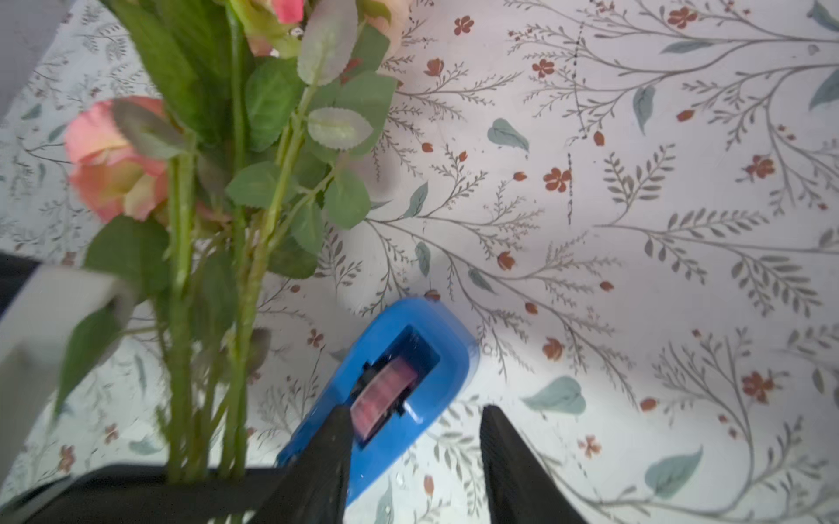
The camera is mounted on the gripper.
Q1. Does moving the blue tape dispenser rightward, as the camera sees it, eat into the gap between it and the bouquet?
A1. no

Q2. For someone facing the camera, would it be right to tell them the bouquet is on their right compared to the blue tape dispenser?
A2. yes

